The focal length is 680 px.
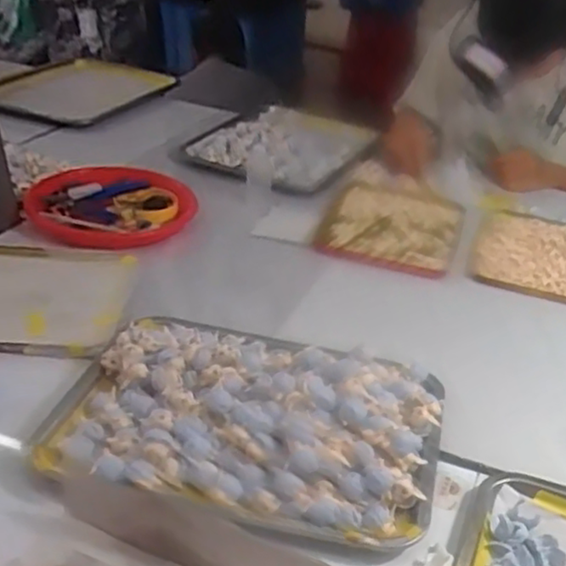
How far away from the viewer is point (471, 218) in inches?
43.55

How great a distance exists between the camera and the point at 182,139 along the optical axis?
1270mm

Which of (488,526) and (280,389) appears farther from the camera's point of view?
(280,389)

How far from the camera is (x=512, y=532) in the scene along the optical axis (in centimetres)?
53.3

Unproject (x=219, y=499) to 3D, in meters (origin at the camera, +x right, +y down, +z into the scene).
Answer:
(-0.053, 0.183, 0.561)

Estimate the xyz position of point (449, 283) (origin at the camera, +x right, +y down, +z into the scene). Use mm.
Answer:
(230, 3, 929)

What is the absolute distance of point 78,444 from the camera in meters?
0.606

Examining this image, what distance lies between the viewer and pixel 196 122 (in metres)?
1.340

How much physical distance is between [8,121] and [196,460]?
0.934m

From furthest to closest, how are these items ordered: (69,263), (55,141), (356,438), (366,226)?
(55,141), (366,226), (69,263), (356,438)

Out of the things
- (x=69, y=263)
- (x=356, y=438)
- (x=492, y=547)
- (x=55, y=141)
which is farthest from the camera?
(x=55, y=141)

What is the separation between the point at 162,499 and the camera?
1.770 ft

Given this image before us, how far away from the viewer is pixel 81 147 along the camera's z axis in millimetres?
1349

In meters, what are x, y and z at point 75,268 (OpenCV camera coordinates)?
(-0.250, -0.010, 0.901)

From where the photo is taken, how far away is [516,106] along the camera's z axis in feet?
4.317

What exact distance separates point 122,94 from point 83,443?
882mm

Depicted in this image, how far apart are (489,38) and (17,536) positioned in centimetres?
101.3

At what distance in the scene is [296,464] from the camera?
568 mm

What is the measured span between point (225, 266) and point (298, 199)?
22.0cm

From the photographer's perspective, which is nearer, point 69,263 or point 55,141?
point 69,263

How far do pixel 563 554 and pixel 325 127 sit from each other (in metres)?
0.987

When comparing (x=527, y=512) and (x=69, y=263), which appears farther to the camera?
(x=69, y=263)

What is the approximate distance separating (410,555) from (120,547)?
0.233 m
